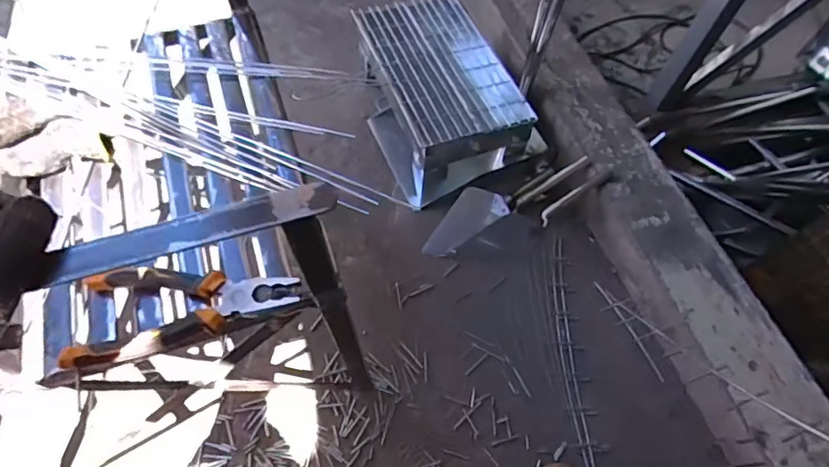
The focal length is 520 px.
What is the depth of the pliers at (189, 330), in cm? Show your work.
Edge pixels: (58, 357), (308, 300)
Actual span parallel to the image plane ≈ 22.1 cm
Span in pixels = sqrt((308 - 58)^2 + (357 - 300)^2) = 256 px
Distance from the camera = focal length * actual span / span in pixels = 520 * 22.1 / 256 = 44.9 cm
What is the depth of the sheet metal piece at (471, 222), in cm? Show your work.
Edge pixels: (422, 252), (502, 195)
Actual span parallel to the image plane ≈ 18.5 cm
Span in pixels = sqrt((502 - 422)^2 + (252 - 195)^2) = 98 px
Distance from the camera = focal length * actual span / span in pixels = 520 * 18.5 / 98 = 98.2 cm
